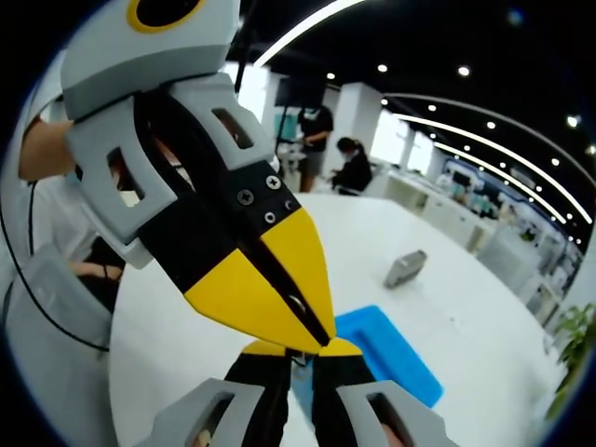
**How much distance separates the camera from the point at (448,153) in m?**
4.26 meters

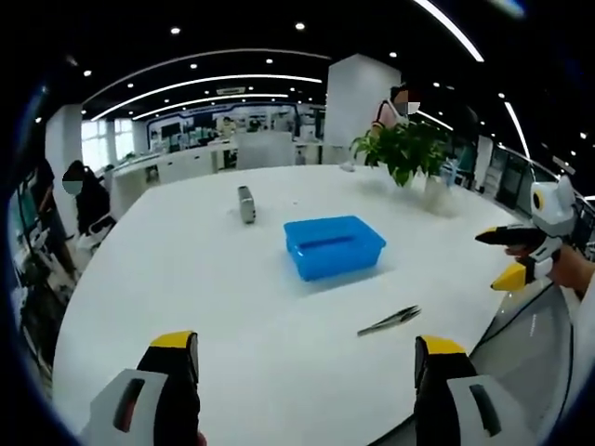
**How much distance separates the camera from the point at (297,222) in m?**
0.39 meters

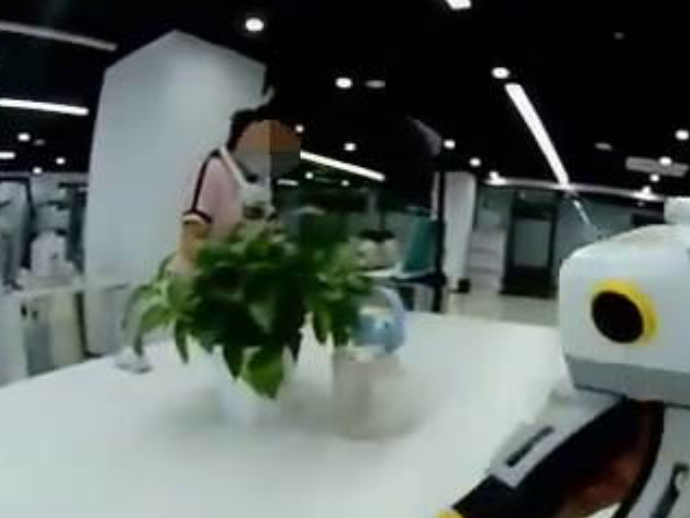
**How much distance separates the camera from the point at (218,427) in m?**
0.69 meters

